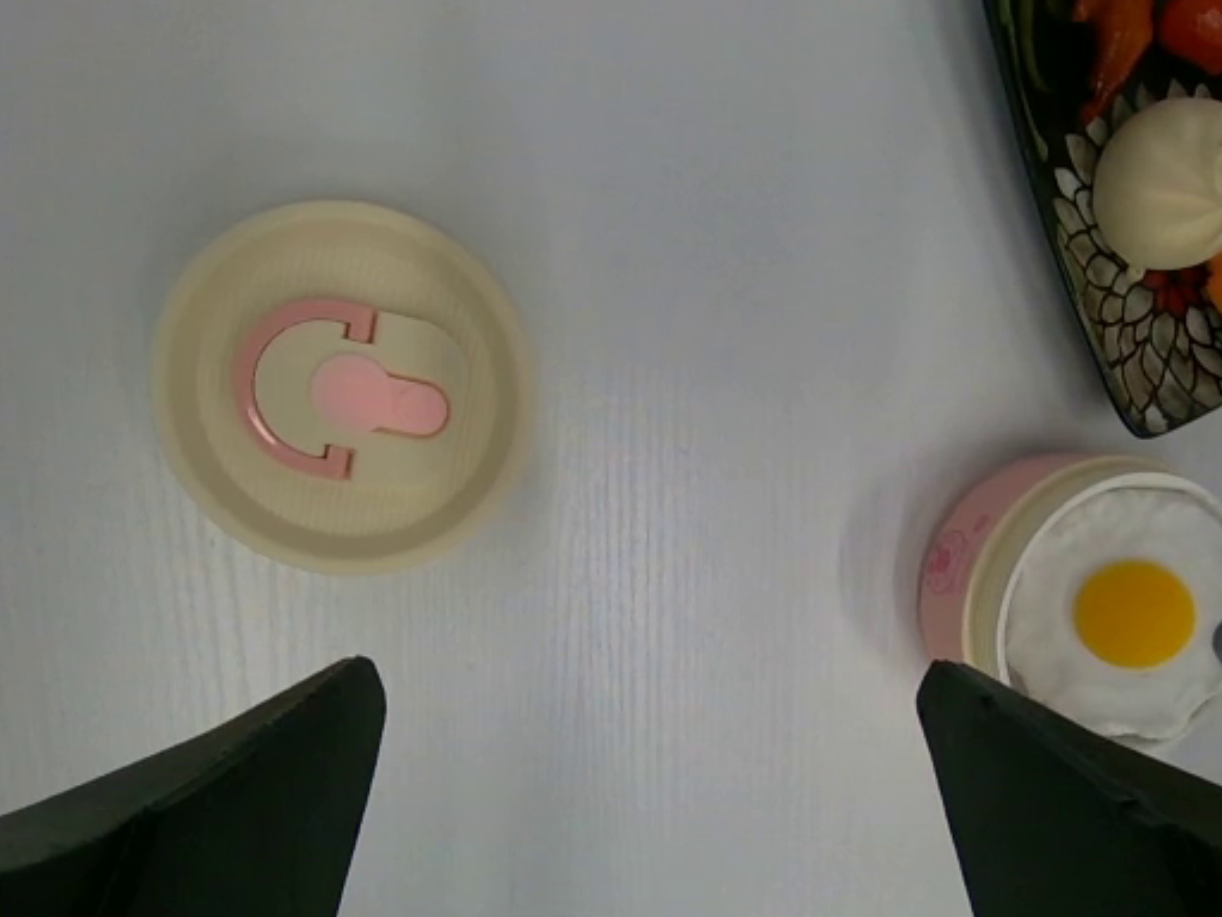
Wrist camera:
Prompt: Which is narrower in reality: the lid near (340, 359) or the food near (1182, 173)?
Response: the food

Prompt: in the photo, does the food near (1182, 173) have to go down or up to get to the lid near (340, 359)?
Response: down

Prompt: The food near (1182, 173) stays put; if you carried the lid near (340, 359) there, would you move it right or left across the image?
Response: right

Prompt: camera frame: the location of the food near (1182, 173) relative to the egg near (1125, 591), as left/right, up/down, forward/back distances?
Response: right: 0.013 meters, up: 0.144 meters and back: 0.014 meters

